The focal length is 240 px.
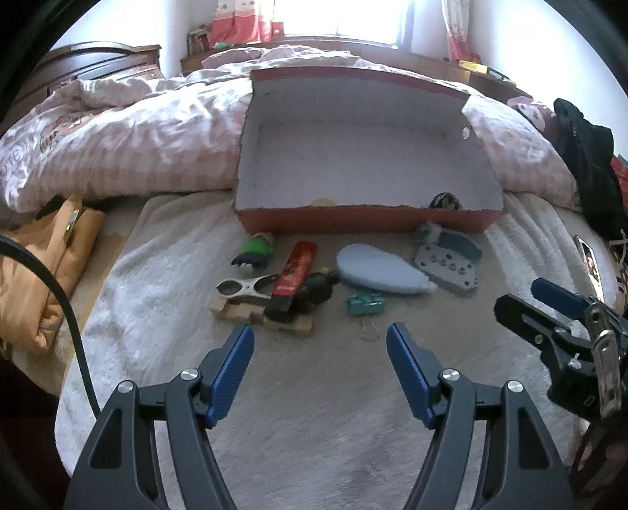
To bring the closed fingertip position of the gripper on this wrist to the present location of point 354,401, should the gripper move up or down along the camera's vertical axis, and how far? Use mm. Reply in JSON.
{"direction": "down", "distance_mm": 51}

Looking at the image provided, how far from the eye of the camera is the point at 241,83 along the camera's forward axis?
0.36 meters

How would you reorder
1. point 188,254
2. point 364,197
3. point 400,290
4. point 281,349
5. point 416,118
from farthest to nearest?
point 416,118 → point 364,197 → point 188,254 → point 400,290 → point 281,349

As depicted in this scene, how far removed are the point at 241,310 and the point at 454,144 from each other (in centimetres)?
34.4

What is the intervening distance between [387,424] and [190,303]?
0.563 feet

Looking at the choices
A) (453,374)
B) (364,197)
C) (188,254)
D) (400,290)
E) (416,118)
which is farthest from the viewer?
(416,118)

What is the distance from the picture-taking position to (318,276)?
0.520ft

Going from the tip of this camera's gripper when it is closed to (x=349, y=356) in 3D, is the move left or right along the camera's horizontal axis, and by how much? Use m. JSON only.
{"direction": "right", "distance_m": 0.020}

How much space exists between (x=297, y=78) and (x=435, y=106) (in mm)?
178

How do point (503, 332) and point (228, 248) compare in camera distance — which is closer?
point (503, 332)

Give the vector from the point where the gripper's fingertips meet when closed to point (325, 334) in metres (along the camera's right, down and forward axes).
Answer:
(0.005, 0.015, 0.033)

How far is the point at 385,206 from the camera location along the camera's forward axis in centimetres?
18.9

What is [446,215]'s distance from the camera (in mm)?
203

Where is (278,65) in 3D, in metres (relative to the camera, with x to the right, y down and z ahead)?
(-0.097, -0.465, 0.417)

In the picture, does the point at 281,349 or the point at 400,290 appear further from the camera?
the point at 400,290

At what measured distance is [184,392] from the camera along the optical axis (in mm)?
63

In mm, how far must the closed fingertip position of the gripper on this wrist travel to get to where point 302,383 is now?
44

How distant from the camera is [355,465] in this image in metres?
0.10

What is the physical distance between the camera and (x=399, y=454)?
10.6cm

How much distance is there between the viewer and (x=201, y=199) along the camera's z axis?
26.6cm

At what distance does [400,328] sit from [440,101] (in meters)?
0.29

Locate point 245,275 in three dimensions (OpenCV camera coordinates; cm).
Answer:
(-6.2, 1.0, 19.6)

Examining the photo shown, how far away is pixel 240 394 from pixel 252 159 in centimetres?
22.5

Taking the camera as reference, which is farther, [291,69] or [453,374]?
[291,69]

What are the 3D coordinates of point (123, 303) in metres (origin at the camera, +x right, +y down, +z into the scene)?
(-0.185, 0.038, 0.170)

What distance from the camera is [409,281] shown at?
0.18 m

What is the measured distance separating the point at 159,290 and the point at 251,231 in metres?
0.10
